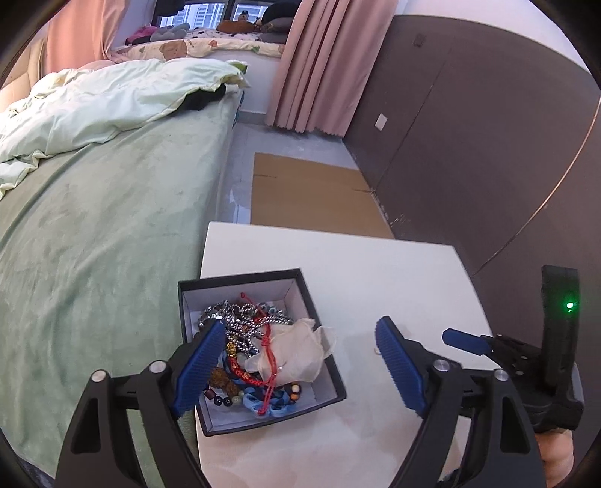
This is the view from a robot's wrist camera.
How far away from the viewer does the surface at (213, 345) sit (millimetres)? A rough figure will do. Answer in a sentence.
The surface at (213, 345) sits about 93 mm away.

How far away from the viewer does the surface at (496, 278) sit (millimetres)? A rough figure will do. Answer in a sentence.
The surface at (496, 278) sits about 552 mm away.

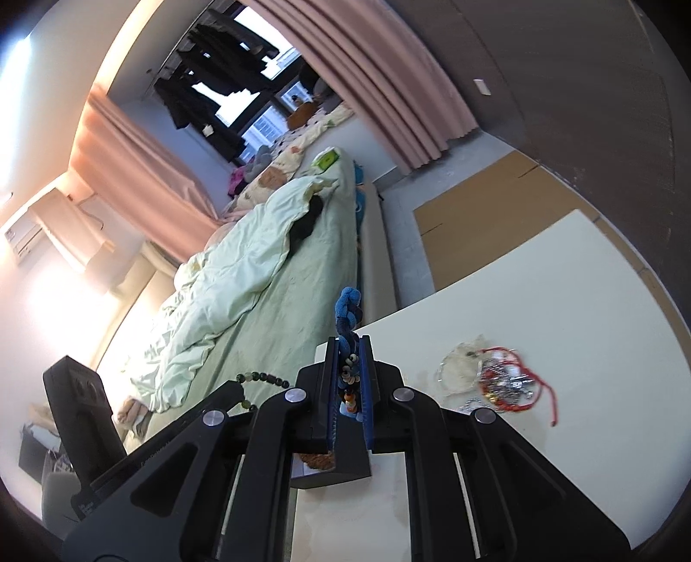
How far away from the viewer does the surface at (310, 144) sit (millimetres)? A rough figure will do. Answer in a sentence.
The surface at (310, 144) sits about 1596 mm away.

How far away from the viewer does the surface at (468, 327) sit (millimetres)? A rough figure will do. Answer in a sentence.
The surface at (468, 327) sits about 274 mm away.

